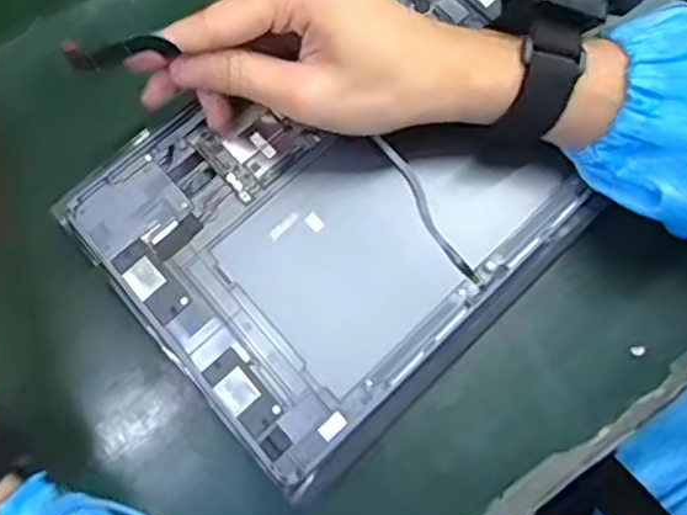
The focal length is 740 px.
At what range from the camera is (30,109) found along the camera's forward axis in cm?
39.3

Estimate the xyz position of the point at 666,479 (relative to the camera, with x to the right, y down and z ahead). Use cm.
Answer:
(20.0, 13.4, 52.9)

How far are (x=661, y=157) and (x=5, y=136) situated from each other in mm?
329

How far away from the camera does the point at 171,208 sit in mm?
360

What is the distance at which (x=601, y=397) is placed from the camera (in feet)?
1.257

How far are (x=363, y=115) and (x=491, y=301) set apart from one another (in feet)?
0.365

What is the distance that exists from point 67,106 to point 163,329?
145 millimetres

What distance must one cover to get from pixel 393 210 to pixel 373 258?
0.085ft

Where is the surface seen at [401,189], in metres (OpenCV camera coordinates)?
(0.028, -0.036, 0.375)

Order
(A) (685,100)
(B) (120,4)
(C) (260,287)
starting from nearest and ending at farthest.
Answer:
(A) (685,100)
(C) (260,287)
(B) (120,4)

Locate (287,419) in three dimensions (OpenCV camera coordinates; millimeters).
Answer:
(-27, 70, 348)

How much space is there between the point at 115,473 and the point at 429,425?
149mm

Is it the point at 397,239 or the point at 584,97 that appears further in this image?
the point at 397,239

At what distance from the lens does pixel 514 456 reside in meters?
0.374

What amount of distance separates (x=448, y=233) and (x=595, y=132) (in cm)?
8.1

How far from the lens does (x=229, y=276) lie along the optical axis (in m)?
0.360

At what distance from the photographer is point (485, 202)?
1.228 ft

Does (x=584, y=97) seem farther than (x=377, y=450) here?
No

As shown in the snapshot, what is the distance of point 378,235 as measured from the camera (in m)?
0.372

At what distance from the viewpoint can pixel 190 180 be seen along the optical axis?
36.5 cm

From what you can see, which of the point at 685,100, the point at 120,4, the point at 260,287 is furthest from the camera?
the point at 120,4

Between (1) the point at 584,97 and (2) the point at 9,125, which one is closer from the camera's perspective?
(1) the point at 584,97

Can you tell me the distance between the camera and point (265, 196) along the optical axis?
367 millimetres
